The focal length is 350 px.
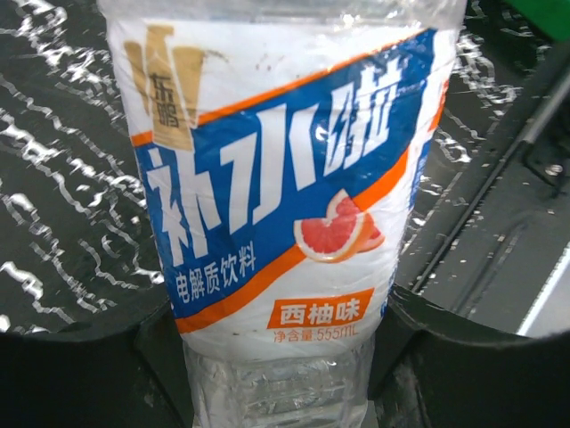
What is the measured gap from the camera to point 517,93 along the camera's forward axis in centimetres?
46.4

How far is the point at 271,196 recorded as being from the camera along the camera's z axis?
0.060 metres

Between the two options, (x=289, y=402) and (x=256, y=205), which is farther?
(x=289, y=402)

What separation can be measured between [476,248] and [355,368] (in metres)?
0.390

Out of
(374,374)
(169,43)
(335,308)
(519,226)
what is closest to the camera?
(169,43)

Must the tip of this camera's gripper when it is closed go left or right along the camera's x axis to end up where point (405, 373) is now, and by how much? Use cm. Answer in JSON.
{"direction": "right", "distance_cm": 2.8}

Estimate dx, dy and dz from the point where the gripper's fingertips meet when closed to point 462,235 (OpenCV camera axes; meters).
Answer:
(0.216, 0.003, 0.271)

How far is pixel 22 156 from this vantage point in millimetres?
380

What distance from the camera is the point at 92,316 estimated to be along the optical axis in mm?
361

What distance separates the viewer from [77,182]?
382 millimetres

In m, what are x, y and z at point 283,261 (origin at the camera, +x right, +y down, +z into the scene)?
(-0.001, 0.008, 0.066)

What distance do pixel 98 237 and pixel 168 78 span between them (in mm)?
375

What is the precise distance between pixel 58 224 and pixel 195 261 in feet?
1.251

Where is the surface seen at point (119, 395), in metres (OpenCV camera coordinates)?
(-0.030, 0.032, 0.062)

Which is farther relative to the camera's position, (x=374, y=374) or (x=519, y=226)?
(x=519, y=226)

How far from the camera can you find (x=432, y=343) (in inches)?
2.41

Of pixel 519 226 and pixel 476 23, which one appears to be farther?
pixel 476 23

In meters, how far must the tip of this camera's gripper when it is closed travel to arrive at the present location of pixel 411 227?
0.307

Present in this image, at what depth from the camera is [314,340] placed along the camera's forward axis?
0.079 m

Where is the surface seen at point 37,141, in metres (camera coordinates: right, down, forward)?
(-0.278, -0.085, 0.385)

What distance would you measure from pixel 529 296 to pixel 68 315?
523mm

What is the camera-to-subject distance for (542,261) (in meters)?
0.423

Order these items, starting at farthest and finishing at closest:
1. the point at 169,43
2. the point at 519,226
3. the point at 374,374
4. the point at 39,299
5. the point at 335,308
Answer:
1. the point at 519,226
2. the point at 39,299
3. the point at 374,374
4. the point at 335,308
5. the point at 169,43

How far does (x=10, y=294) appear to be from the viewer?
35.6 centimetres

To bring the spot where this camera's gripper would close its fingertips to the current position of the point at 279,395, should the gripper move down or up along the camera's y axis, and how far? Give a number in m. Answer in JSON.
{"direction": "down", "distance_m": 0.026}

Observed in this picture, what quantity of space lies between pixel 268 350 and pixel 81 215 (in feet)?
1.219

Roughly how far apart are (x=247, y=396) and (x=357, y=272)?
0.150 feet
